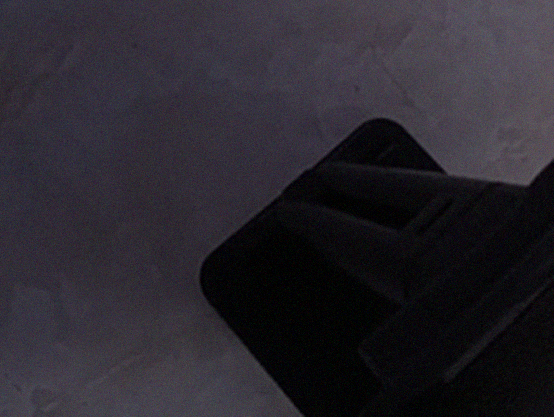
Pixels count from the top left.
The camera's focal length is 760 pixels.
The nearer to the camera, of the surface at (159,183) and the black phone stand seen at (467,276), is the black phone stand seen at (467,276).
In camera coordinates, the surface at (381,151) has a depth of 8.1 inches.
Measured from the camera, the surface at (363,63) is 8.7 inches away.
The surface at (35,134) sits 8.5 inches from the camera.
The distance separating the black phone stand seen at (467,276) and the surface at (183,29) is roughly 6.0 inches.
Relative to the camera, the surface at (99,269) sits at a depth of 8.1 inches.
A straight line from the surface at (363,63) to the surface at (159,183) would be 2.7 inches long.
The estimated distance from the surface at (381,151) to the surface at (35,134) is 3.9 inches.
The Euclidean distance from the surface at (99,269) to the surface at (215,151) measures 1.8 inches.
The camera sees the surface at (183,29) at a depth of 8.8 inches.
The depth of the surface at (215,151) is 8.4 inches.
